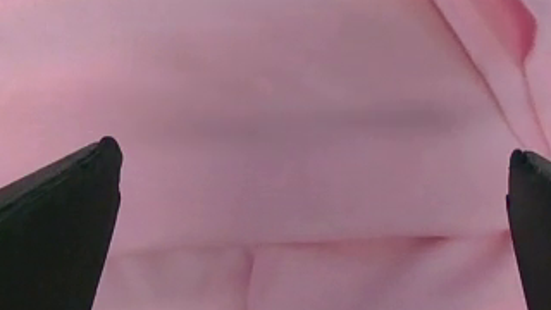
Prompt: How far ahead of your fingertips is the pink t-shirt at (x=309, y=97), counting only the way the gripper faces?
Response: Around 7.3 cm to go.

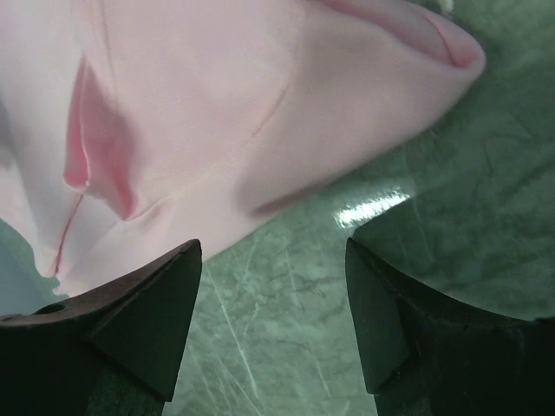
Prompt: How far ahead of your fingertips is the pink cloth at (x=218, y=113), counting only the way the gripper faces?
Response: Around 5.0 cm to go.

